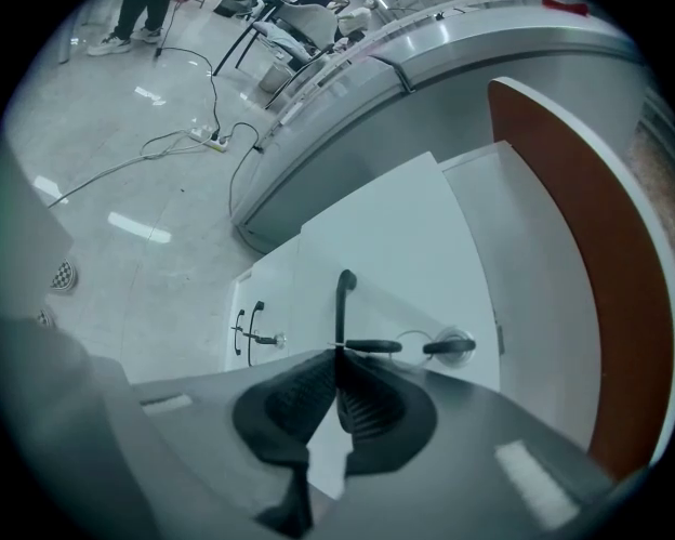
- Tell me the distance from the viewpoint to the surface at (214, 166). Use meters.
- 0.566 m.
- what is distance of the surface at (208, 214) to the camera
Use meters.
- 0.526 m.
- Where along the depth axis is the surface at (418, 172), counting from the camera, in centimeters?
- 14.7 cm.
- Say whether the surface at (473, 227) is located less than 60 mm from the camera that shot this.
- No.
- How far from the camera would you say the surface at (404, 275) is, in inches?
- 4.9 in.
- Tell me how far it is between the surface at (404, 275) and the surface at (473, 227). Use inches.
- 2.6 in.
